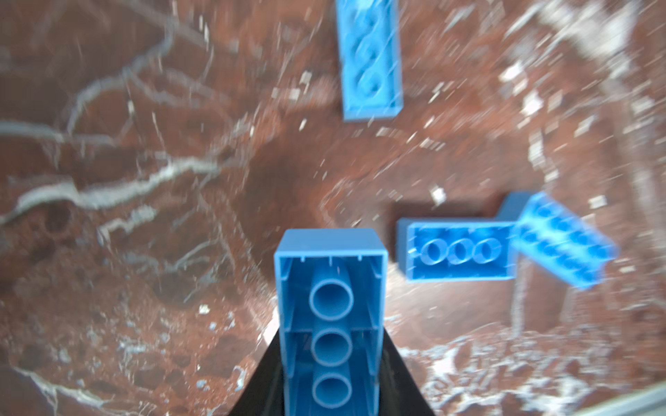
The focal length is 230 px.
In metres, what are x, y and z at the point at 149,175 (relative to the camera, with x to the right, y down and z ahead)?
(-0.108, -0.018, 0.138)

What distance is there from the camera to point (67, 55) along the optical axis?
0.129m

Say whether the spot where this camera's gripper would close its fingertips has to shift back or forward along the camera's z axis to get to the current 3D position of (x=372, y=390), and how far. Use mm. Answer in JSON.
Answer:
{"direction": "back", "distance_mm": 19}

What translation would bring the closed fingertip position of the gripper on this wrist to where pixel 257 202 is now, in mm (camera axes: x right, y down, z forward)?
(-45, -53, 51)

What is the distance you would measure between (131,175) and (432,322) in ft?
0.692

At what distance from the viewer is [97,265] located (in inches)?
5.53

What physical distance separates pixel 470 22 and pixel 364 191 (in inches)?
4.71

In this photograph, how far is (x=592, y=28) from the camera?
0.503 ft

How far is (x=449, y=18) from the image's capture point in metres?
0.145

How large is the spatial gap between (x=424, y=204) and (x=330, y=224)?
63mm

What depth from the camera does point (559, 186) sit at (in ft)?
0.529

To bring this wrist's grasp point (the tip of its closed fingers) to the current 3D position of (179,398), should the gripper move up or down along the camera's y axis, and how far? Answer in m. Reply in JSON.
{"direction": "down", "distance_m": 0.066}

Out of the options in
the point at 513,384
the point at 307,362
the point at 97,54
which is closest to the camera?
the point at 307,362

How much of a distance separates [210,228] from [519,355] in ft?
0.760

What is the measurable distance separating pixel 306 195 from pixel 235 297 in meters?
0.077

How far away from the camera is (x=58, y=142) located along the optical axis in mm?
133

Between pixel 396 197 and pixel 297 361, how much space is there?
0.106 m

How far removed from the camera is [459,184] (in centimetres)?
15.5

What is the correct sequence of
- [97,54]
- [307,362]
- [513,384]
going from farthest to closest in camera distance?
1. [513,384]
2. [97,54]
3. [307,362]

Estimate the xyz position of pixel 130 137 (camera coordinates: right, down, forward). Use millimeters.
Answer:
(-117, -38, 136)

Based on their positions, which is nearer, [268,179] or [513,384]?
[268,179]

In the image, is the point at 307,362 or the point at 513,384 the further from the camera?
the point at 513,384

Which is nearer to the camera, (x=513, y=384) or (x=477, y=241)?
(x=477, y=241)

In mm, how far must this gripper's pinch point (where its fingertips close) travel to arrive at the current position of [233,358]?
96

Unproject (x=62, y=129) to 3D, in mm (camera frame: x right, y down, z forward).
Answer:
(-153, -41, 132)

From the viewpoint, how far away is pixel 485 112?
0.499 ft

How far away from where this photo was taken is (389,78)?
13.4cm
